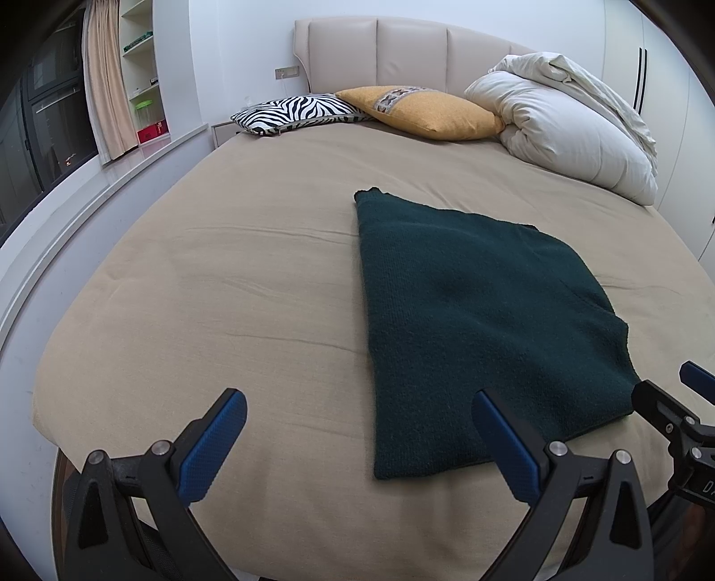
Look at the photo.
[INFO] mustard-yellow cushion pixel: x=425, y=111
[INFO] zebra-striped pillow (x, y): x=299, y=114
